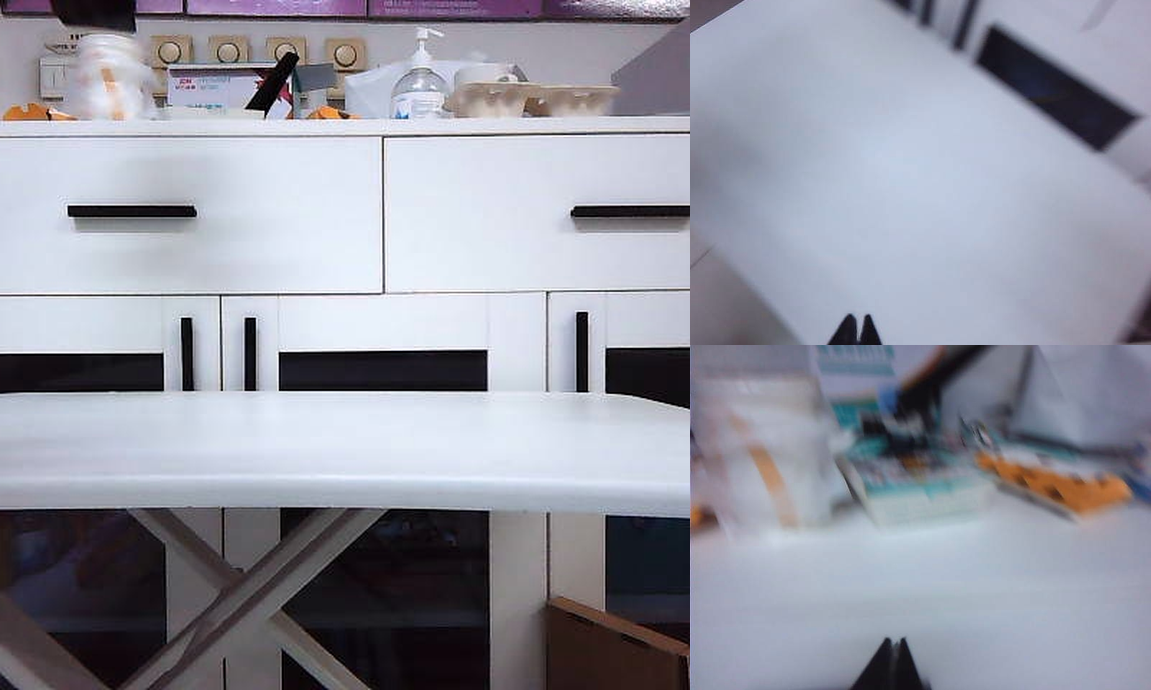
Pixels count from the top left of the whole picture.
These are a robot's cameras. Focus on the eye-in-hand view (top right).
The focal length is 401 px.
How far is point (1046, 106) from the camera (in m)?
0.66
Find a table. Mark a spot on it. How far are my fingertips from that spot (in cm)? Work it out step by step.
Where the fingertips would meet: at (856, 320), depth ≈ 9.6 cm
Table: at (889, 182), depth ≈ 54.1 cm
Ahead = object depth − fingertip depth = 54.1 − 9.6 = 44.5 cm
Right of the fingertips ≈ 0.3 cm
Down from the fingertips ≈ -1.1 cm
Straight-line distance = √(ahead² + right² + down²) = √(44.5² + 0.3² + (-1.1)²) = 44.5 cm
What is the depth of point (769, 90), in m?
0.59
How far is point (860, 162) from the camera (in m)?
0.55
